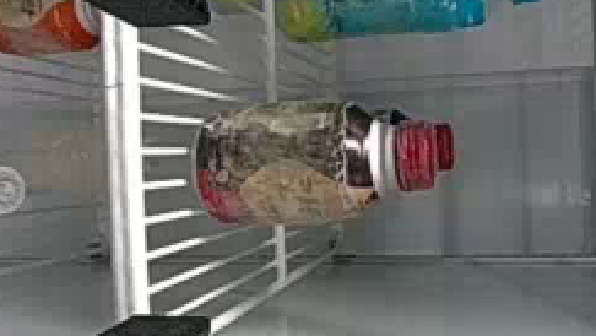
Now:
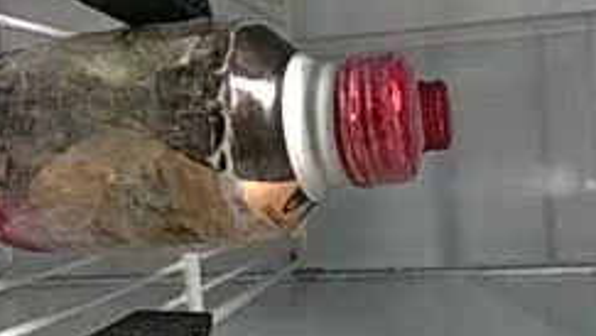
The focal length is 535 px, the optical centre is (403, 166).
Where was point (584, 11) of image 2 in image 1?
[555, 68]
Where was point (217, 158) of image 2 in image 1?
[338, 175]
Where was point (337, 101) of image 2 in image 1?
[396, 147]
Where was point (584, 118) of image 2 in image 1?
[553, 147]
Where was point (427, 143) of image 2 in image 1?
[440, 166]
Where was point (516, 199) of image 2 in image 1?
[501, 206]
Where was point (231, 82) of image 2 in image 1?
[345, 137]
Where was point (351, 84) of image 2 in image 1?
[403, 138]
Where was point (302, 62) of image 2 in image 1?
[377, 125]
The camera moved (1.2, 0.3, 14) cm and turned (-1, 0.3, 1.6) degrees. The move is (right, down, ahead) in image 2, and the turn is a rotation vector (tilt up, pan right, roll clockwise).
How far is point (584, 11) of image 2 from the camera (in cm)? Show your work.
Same point in image 1: (555, 68)
Lens distortion: small
Corrected for the turn = (555, 68) rotated by (1, -0.3, -1.6) degrees = (550, 54)
Shift in y = 54 - 11 = 43 px
Pixels from centre = 54 - 166 = -112 px
Depth = (focal length * move down - pixels from centre * move ahead) / shift = (535 * 0.3 - (-112) * 14) / 43 = (160.5 - (-1568)) / 43 = 1728.5 / 43 = 40.2 cm
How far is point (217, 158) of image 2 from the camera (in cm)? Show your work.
Same point in image 1: (338, 175)
Lens distortion: small
Corrected for the turn = (338, 175) rotated by (1, -0.3, -1.6) degrees = (335, 168)
Shift in x = 335 - 217 = 118 px
Pixels from centre = 335 - 403 = -68 px
Depth = (focal length * move right - pixels from centre * move ahead) / shift = (535 * 1.2 - (-68) * 14) / 118 = (642 - (-952)) / 118 = 1594 / 118 = 13.5 cm
